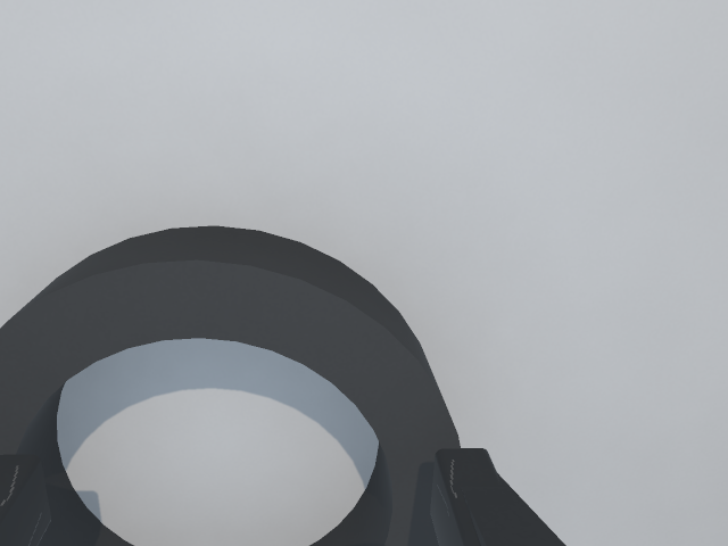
Compute the depth of pixel (79, 436) in camera coordinates. Give it in centimeters. Digits only. -> 14.3
Give an estimate of the distance between pixel (557, 221) and pixel (79, 436). Give it in centimeters. Digits only. -> 12.0
What's the z-distance of pixel (172, 425) from the camera, in centimeters? Digits only. -> 14.4
Roughly how far is pixel (129, 262) from pixel (52, 214) in the actual scene, in centimeters? Digits only. -> 3.0
